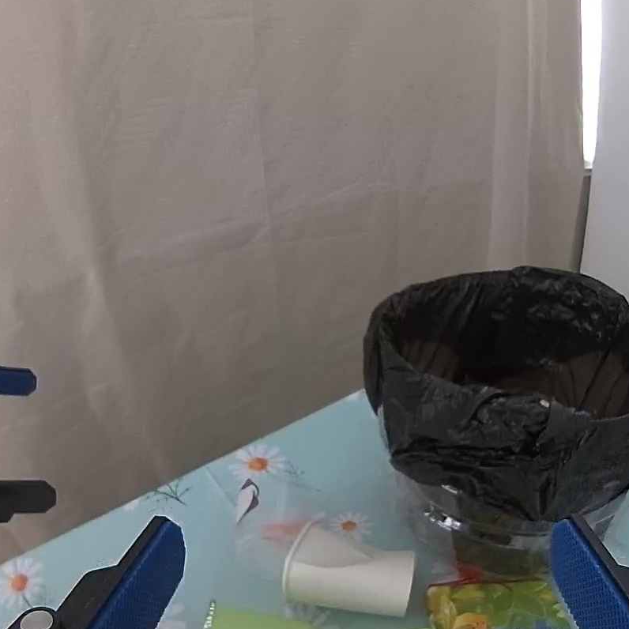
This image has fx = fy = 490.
Input: Depth of the white cup at (329, 570) from the viewer (cm)?
Output: Approximately 32.5 cm.
Input: What's the biggest dimension of the white cup at (329, 570) (cm)?
Output: Maybe 9.2 cm.
